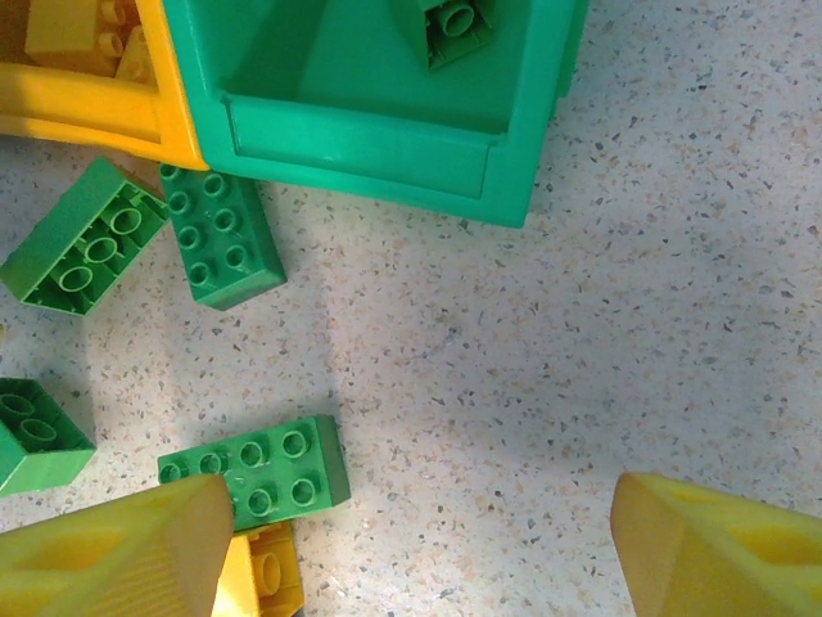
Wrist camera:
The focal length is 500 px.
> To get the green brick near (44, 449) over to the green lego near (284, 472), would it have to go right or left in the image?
right
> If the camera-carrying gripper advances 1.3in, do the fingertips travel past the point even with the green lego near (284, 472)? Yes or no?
no
